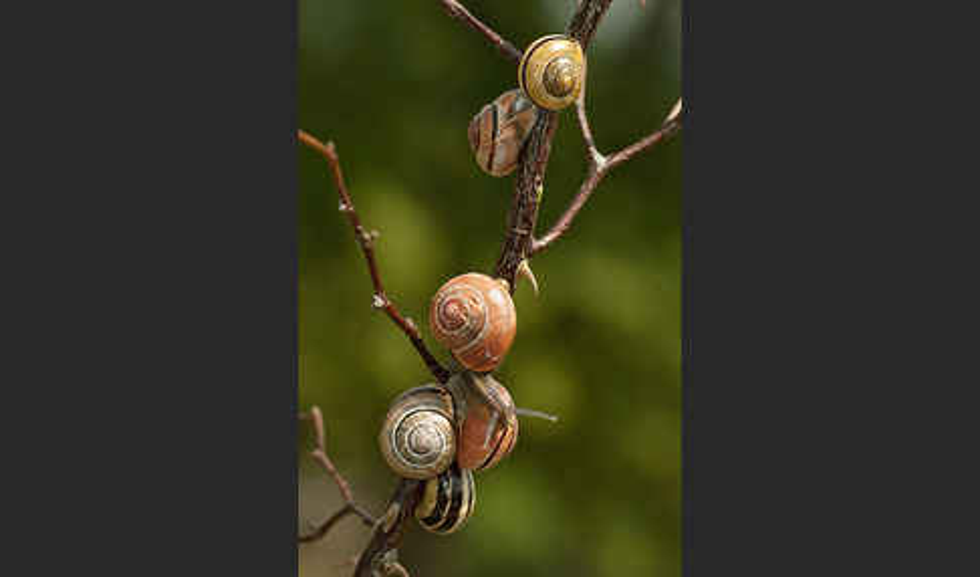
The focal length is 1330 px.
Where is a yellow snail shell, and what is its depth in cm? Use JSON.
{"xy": [553, 71], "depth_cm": 28.9}
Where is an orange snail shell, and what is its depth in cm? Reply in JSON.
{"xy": [474, 319], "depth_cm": 28.7}
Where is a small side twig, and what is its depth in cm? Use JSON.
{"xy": [372, 261], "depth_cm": 28.3}
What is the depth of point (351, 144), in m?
0.429
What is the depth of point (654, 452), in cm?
42.9
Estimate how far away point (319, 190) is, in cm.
42.7
